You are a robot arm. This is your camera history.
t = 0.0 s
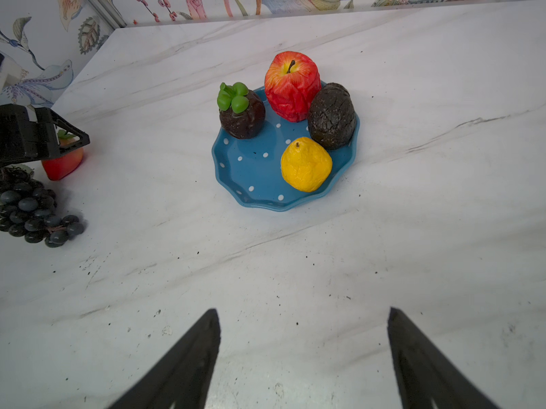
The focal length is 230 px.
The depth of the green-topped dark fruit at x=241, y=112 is 28.7 cm.
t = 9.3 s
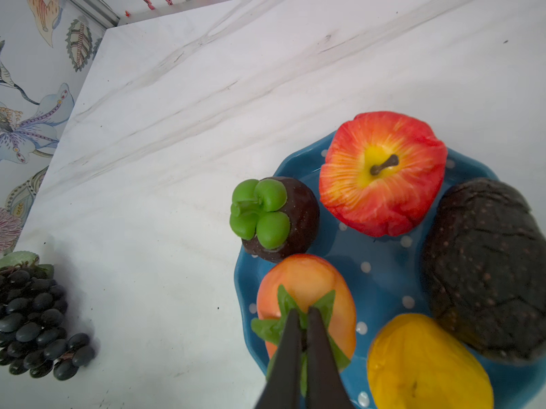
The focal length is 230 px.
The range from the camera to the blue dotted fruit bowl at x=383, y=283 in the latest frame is 16.0 cm.
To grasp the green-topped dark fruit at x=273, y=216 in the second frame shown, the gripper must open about 5.8 cm.
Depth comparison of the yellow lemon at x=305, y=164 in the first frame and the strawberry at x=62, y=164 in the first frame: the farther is the strawberry.
